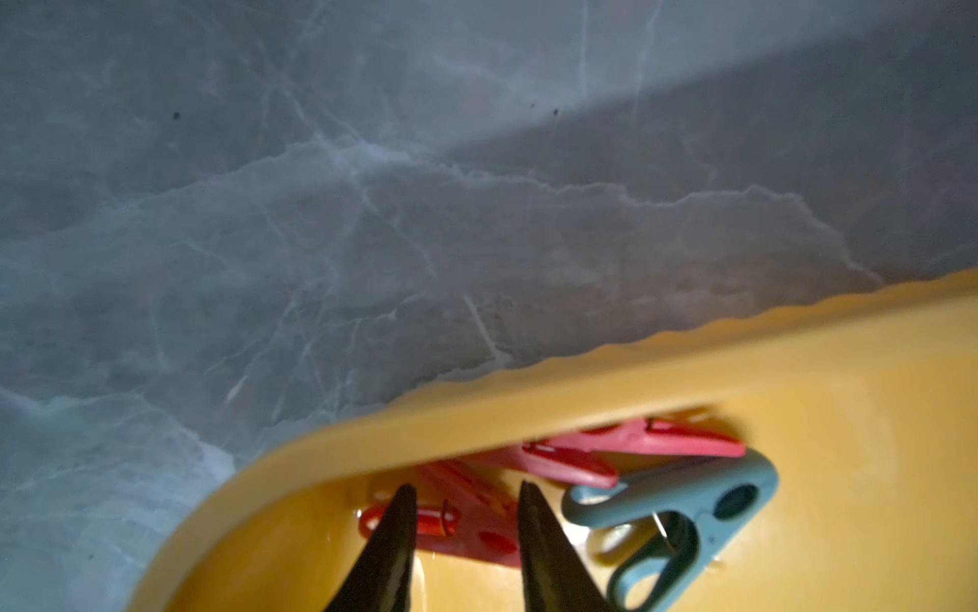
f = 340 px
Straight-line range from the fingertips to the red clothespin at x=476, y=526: 6 millimeters.
